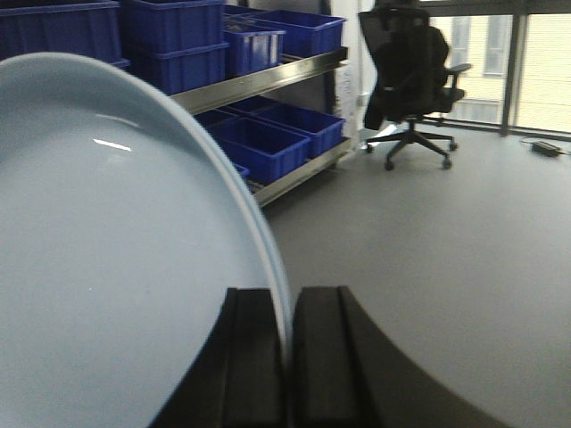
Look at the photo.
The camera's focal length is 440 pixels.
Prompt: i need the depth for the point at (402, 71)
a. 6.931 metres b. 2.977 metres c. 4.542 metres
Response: b

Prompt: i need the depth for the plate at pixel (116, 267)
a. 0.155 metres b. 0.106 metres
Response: a

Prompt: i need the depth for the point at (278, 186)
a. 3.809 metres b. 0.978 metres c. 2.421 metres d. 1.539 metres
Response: c

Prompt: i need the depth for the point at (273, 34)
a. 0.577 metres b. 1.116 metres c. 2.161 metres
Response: c

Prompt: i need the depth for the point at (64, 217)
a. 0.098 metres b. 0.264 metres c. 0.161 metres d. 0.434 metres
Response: c

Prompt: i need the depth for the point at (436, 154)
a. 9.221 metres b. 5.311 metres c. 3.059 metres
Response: c

